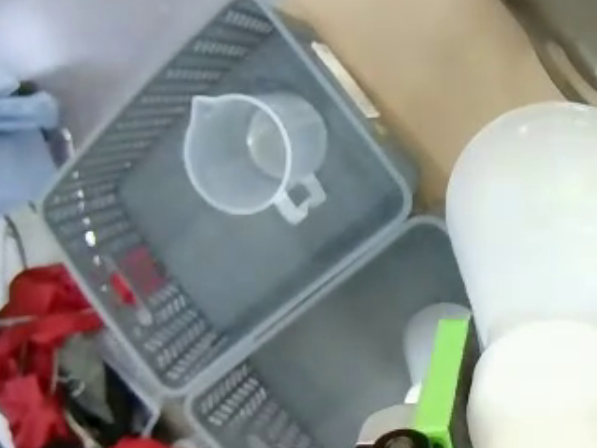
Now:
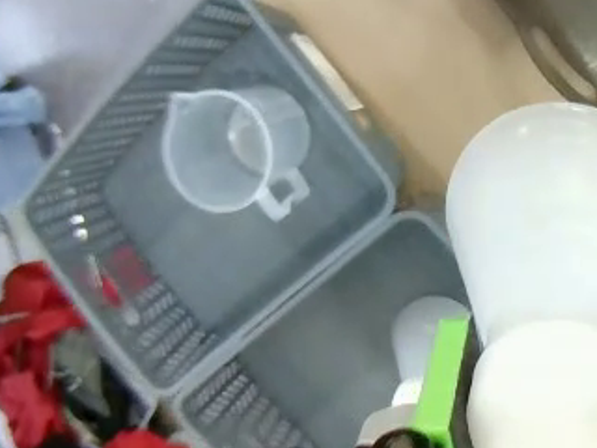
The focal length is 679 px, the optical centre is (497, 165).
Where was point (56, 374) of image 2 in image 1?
[60, 378]
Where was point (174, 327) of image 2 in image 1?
[186, 329]
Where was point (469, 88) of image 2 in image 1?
[483, 99]
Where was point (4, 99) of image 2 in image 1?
[17, 103]
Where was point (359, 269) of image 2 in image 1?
[371, 275]
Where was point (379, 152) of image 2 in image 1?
[395, 158]
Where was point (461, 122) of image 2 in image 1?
[475, 132]
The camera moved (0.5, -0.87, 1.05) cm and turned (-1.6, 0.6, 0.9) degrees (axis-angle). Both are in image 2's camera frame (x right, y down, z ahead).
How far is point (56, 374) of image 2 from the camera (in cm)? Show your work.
Same point in image 1: (60, 378)
Lens distortion: too large to triangulate
Estimated depth ≈ 145.8 cm
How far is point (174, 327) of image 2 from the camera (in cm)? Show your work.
Same point in image 1: (186, 329)
Lens distortion: too large to triangulate
Estimated depth ≈ 61.1 cm
